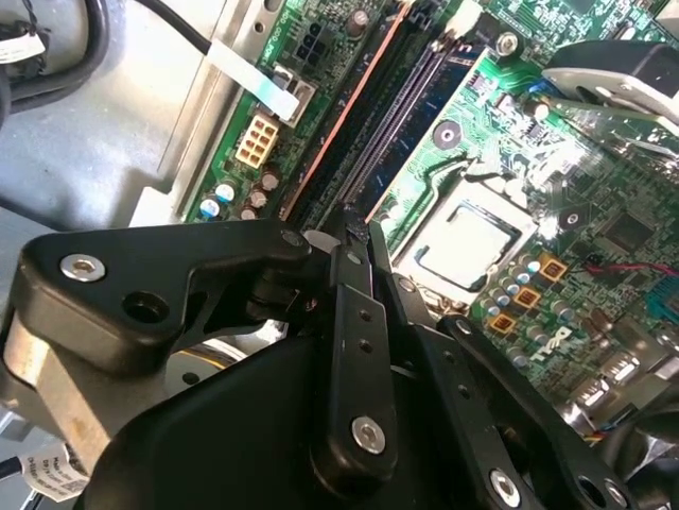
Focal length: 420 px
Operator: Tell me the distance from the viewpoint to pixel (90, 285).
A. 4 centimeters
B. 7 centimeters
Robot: B
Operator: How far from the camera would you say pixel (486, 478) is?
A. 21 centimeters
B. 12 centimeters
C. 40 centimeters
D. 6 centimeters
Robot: D
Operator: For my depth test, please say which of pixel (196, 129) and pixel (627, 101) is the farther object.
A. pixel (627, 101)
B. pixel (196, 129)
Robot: B
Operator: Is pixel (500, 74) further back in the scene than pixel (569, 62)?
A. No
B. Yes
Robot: B
